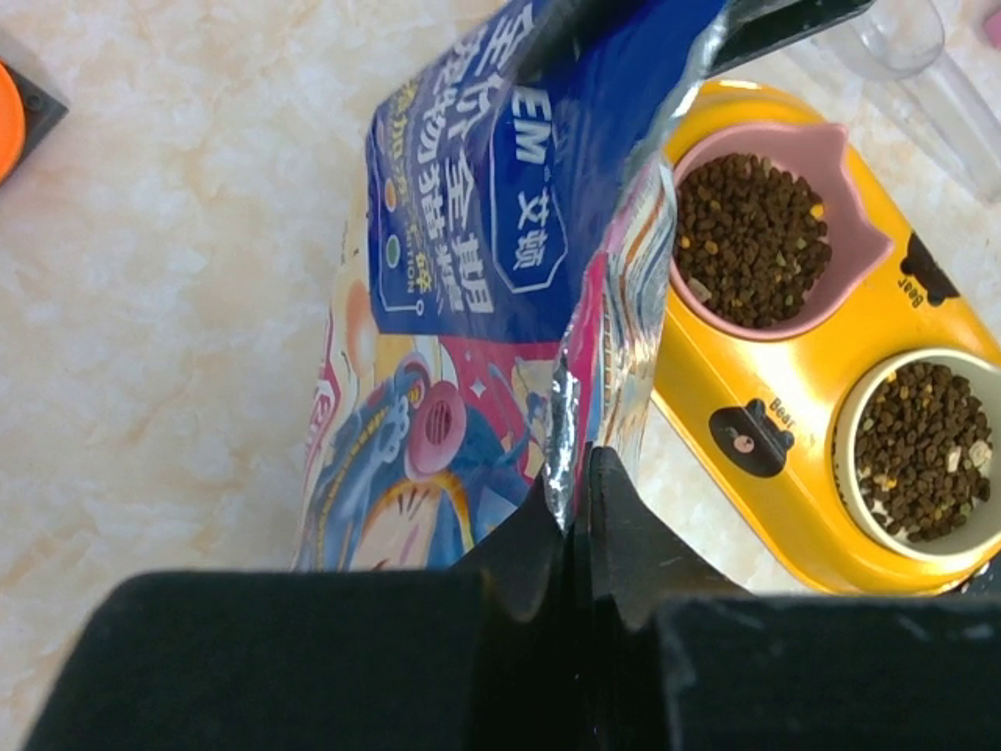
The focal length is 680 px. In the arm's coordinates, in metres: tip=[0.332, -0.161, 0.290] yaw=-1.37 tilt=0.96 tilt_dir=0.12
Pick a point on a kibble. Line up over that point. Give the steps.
Kibble: pixel (751, 233)
Spot straight below the gripper: (534, 446)
Offset right in the picture ≈ 0.126 m
Offset up in the picture ≈ 0.125 m
Picture right, in the arm's axes = (cos(yaw), sin(yaw)) = (cos(-1.37), sin(-1.37)) = (0.199, -0.980)
Picture up, in the arm's axes = (-sin(yaw), cos(yaw)) = (0.980, 0.199)
Move = offset right × picture right + offset up × picture up = 0.126 × (0.199, -0.980) + 0.125 × (0.980, 0.199) = (0.148, -0.099) m
New position = tip + move = (0.332, -0.161) + (0.148, -0.099) = (0.480, -0.260) m
Length of the move = √(0.148² + (-0.099)²) = 0.178 m
Lined up before moving (within 0.02 m)? 0.178 ≥ 0.02, so no
